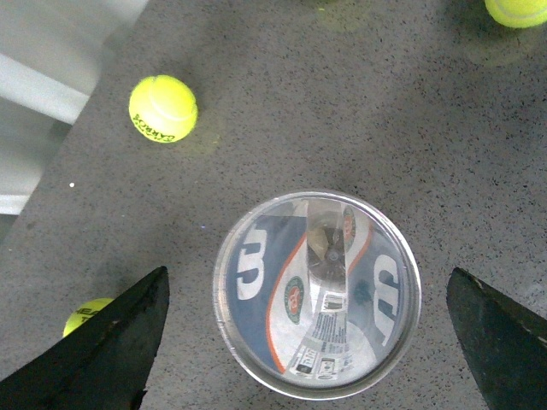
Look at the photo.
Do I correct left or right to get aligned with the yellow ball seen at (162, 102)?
For the yellow ball seen at (162, 102), it's left.
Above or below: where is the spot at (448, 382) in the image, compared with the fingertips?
The spot at (448, 382) appears below the fingertips in the image.
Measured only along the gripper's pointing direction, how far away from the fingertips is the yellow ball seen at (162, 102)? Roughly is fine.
About 0.27 metres along the axis.
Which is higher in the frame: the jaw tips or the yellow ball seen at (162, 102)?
In the frame, the yellow ball seen at (162, 102) appears higher than the jaw tips.
